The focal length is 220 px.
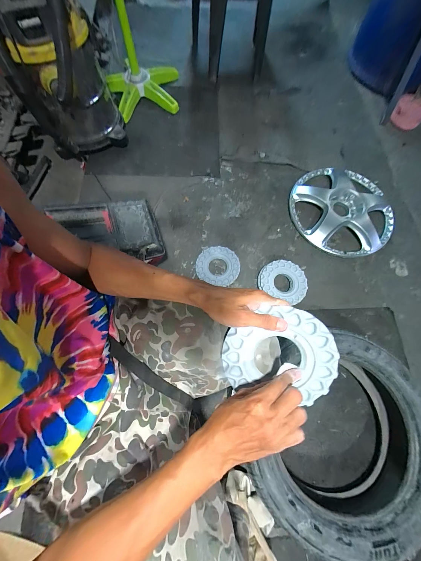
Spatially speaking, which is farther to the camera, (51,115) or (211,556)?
(51,115)

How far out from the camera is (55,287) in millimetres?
275

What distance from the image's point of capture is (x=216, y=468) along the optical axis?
0.879 feet

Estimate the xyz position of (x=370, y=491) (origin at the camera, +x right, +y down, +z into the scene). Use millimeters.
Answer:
(417, 550, 566)

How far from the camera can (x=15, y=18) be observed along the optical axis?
638 millimetres

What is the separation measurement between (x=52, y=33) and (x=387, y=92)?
1.56 m

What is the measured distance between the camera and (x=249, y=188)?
0.97m

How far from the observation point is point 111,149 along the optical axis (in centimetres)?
102.6

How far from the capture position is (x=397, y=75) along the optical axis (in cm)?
110.7

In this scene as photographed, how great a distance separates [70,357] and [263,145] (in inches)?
51.75

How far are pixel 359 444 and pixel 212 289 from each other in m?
0.77

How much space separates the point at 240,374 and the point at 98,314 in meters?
0.26

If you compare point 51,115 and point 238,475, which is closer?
point 238,475

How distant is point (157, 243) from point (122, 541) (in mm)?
572

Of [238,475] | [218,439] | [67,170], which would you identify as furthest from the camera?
[67,170]

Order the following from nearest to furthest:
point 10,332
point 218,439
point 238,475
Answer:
point 10,332, point 218,439, point 238,475

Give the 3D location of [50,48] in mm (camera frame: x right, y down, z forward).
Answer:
(-495, -717, 669)

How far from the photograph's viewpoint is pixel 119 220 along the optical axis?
0.64 metres

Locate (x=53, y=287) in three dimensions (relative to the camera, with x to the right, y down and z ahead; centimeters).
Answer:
(-19.9, 0.9, 27.4)

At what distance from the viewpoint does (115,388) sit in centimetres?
39.1

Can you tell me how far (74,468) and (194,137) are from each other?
1293mm

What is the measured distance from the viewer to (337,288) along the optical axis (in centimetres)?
85.4

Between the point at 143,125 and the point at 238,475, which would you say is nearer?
the point at 238,475
